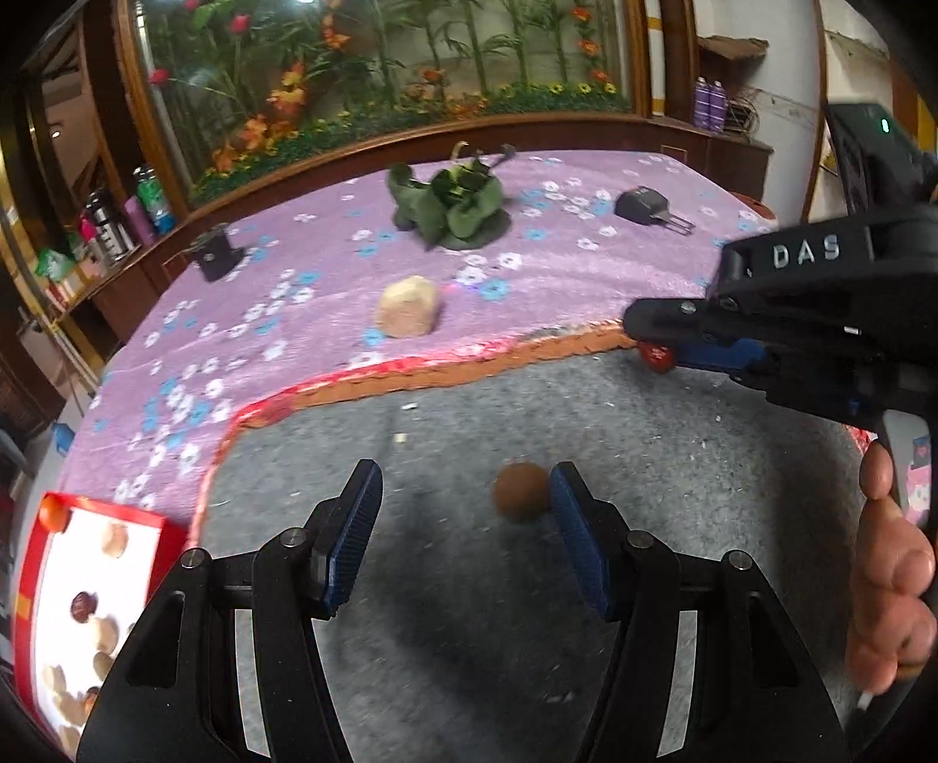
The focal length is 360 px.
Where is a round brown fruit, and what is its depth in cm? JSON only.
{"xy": [519, 490], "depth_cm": 13.5}
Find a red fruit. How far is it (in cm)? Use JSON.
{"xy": [655, 357], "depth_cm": 14.2}
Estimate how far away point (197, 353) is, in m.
0.28
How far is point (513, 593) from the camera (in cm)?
12.4
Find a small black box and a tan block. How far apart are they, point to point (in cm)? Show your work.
Small black box: pixel (216, 253), depth ≈ 37.1 cm
Tan block: pixel (408, 309), depth ≈ 22.2 cm
Difference across the image ≈ 31.7 cm
Depth difference = 37.1 - 22.2 = 14.9 cm
Straight-line distance = √(difference across the image² + depth difference²) = √(31.7² + 14.9²) = 35.0 cm
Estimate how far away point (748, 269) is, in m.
0.07
